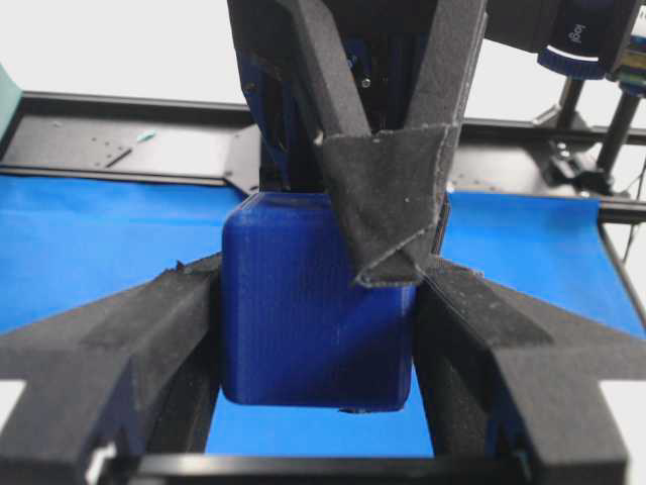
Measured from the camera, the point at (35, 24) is 103.5cm away.
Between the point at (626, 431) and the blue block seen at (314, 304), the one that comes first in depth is the point at (626, 431).
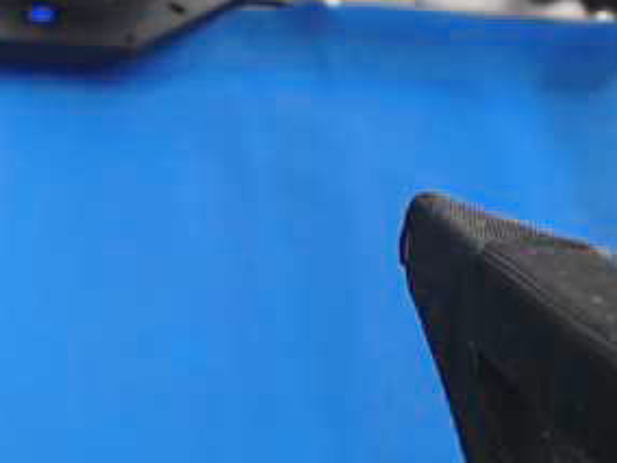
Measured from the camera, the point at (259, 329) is 57.4cm away.
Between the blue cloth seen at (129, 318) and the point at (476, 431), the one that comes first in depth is the point at (476, 431).
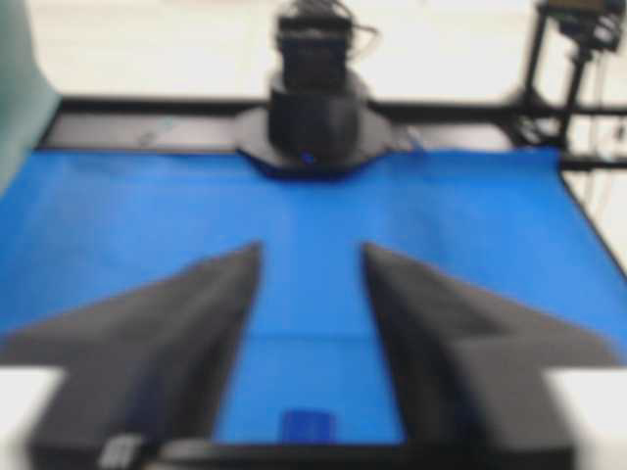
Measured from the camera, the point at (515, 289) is 11.5cm away.
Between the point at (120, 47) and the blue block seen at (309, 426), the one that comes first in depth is the blue block seen at (309, 426).
